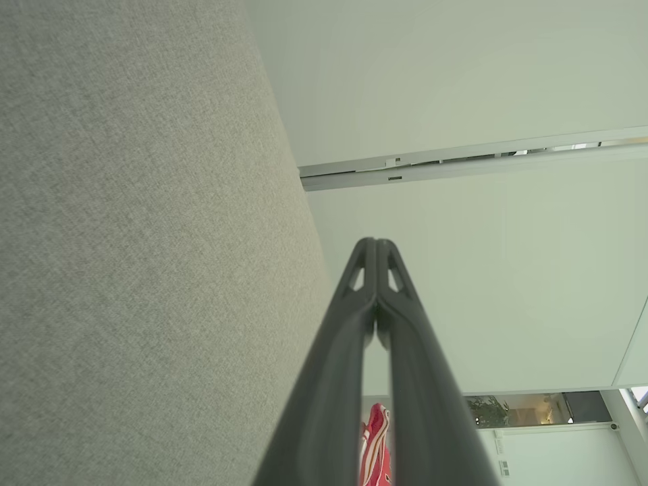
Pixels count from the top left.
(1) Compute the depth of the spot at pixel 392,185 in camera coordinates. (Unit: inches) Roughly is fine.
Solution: 33
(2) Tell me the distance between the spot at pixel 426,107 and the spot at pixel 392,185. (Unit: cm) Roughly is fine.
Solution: 21
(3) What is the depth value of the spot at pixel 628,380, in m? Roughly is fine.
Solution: 1.08
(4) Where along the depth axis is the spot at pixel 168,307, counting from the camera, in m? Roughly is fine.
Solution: 0.22
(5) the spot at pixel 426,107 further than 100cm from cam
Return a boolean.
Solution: False
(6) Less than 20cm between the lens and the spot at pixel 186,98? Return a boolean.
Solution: False
